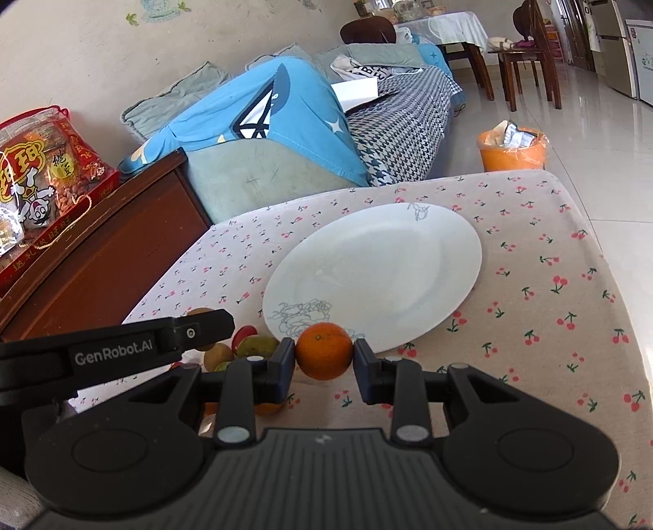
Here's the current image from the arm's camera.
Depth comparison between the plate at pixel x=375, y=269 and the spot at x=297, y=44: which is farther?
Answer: the spot at x=297, y=44
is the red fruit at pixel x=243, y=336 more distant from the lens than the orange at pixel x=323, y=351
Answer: yep
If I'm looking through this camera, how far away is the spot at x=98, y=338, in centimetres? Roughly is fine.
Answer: about 8 centimetres
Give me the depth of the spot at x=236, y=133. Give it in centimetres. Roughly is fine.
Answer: about 42 centimetres
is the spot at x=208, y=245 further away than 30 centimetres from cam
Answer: yep
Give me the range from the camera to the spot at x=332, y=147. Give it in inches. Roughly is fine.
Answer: about 16 inches
